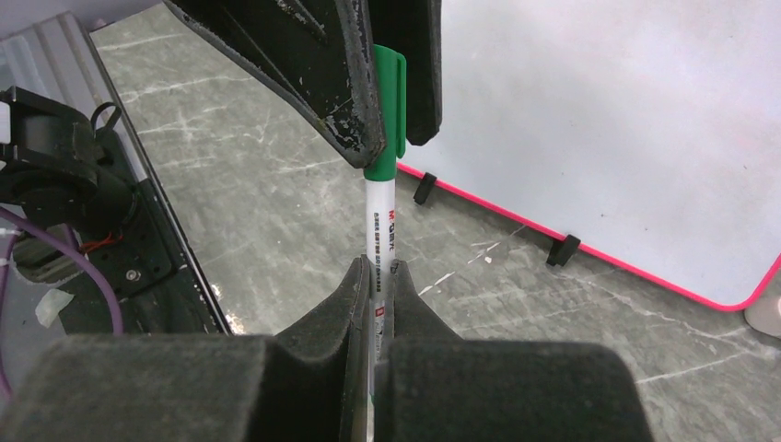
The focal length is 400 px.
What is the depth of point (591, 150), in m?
0.370
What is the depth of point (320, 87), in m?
0.121
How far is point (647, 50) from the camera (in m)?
0.346
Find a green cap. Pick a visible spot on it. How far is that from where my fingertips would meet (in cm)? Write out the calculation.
Where the fingertips would meet: pixel (382, 269), depth: about 14.9 cm
Green cap: pixel (389, 60), depth: about 11.9 cm
Ahead = object depth - fingertip depth = 11.9 - 14.9 = -3.0 cm
Right of the fingertips: about 0.3 cm
Down from the fingertips: about -6.6 cm
Total distance = sqrt(ahead^2 + right^2 + down^2) = sqrt((-3.0)^2 + 0.3^2 + (-6.6)^2) = 7.3 cm
